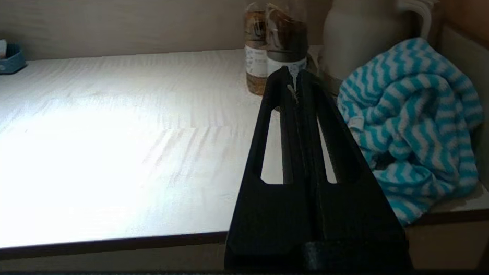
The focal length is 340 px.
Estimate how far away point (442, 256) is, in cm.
41.3
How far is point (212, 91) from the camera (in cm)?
63.5
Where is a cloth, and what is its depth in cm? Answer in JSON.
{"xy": [407, 100], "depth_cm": 39.9}
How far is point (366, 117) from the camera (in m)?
0.434
